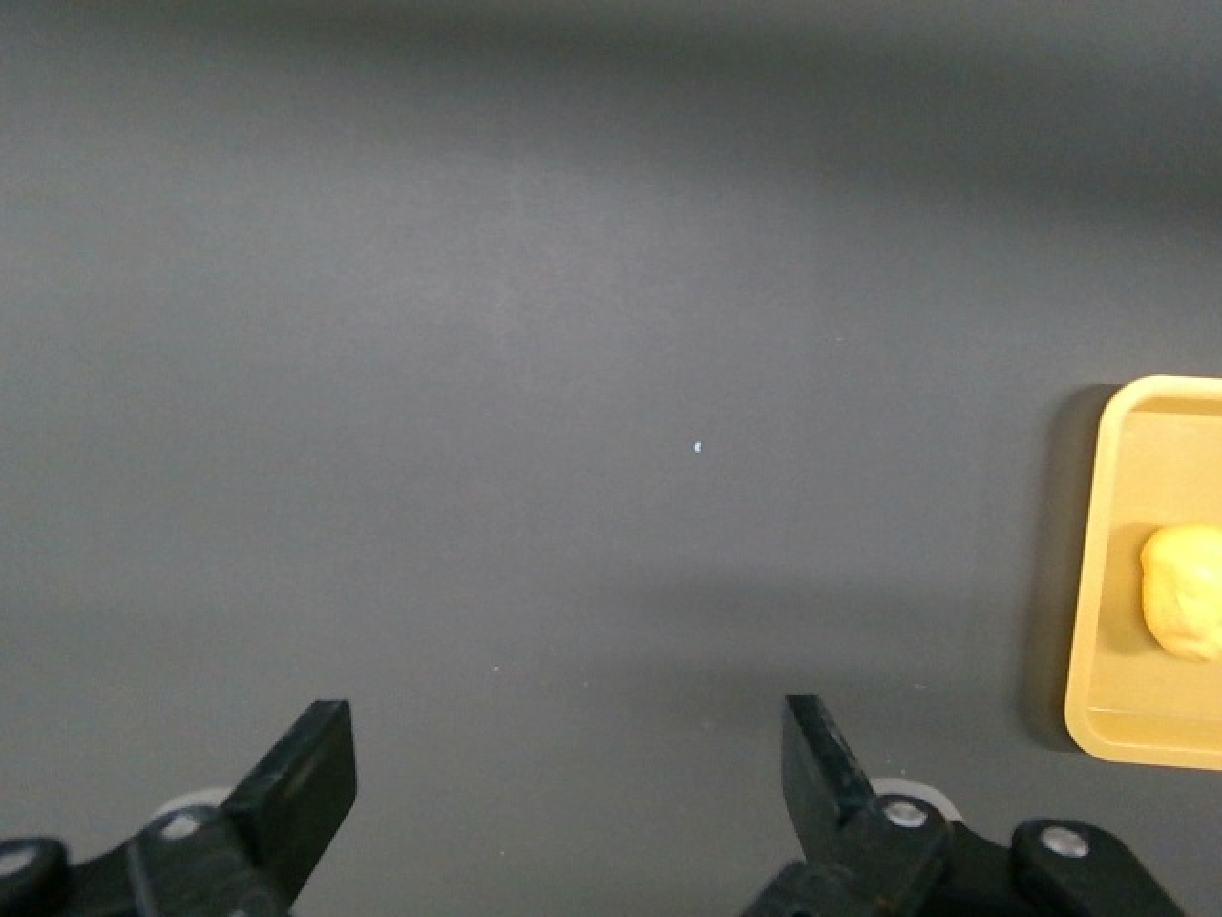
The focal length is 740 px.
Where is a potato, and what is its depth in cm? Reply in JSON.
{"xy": [1184, 595], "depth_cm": 47.6}
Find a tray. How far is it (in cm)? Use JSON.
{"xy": [1098, 575], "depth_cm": 50.4}
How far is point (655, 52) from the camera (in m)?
0.511
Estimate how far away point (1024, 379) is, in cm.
51.8
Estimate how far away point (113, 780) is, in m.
0.578
